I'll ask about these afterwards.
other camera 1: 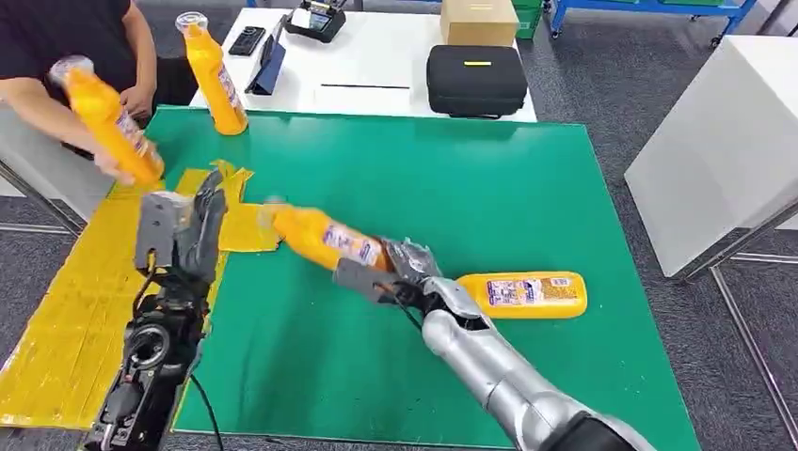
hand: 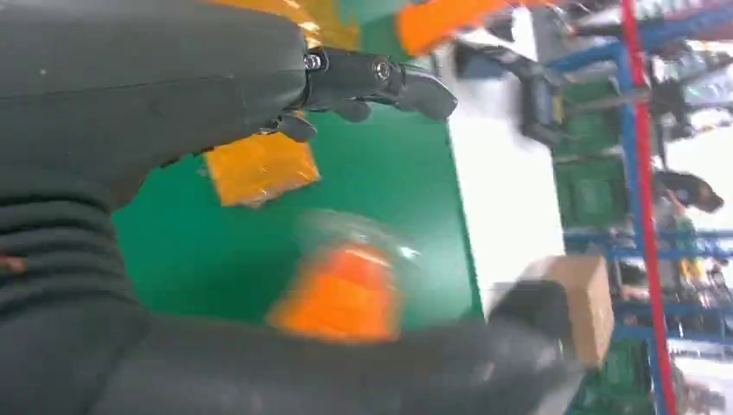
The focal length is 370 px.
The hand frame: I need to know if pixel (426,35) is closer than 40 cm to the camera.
nope
